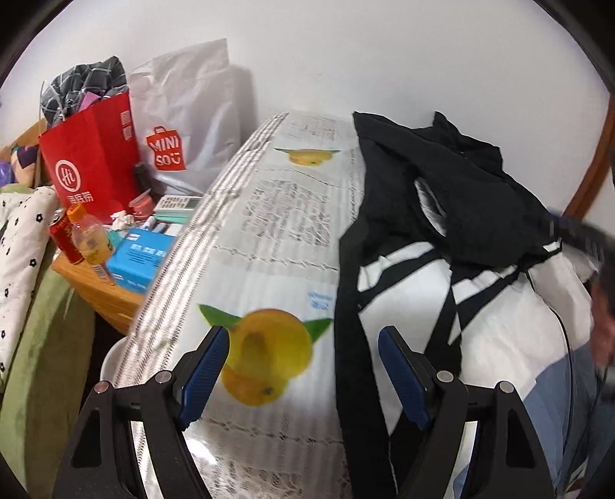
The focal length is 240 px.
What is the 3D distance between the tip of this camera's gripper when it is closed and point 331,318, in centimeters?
2.7

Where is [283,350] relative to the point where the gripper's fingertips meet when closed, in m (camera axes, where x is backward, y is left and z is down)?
(-0.004, 0.013, 0.015)

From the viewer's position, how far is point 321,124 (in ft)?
1.192

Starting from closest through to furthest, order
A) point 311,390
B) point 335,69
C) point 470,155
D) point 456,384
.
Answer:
point 456,384, point 311,390, point 335,69, point 470,155

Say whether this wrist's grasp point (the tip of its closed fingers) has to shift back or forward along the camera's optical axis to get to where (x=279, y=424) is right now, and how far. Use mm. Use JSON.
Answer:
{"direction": "back", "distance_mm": 24}

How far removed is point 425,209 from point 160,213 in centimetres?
45.4

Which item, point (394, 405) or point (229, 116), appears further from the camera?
point (229, 116)

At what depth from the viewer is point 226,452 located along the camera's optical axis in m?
0.091

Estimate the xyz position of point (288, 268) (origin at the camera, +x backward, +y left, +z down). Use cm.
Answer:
(-17.1, 1.2, 0.1)

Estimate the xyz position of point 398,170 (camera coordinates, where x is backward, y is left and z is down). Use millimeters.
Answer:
(-268, -119, -122)

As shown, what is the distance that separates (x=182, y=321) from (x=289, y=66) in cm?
46.8

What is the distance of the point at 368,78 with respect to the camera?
0.336 m

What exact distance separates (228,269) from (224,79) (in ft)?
1.247

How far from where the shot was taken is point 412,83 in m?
0.322

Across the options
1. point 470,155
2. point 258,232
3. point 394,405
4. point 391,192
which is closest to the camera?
point 394,405

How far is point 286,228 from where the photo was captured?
196mm

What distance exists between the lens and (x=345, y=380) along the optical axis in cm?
10.9

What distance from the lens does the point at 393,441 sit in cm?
8.6

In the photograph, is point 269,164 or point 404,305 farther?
point 269,164

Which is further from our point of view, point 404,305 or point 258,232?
point 258,232

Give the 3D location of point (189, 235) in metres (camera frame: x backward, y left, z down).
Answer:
(-0.181, 0.097, -0.026)

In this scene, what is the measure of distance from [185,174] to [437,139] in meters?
0.503

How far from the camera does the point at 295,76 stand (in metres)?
0.351

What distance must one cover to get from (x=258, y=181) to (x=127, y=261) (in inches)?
9.08

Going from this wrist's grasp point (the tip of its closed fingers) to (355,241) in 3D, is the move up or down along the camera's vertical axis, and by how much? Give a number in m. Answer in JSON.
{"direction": "up", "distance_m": 0.053}

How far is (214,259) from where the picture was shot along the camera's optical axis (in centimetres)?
16.7

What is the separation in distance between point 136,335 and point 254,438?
10.0 centimetres
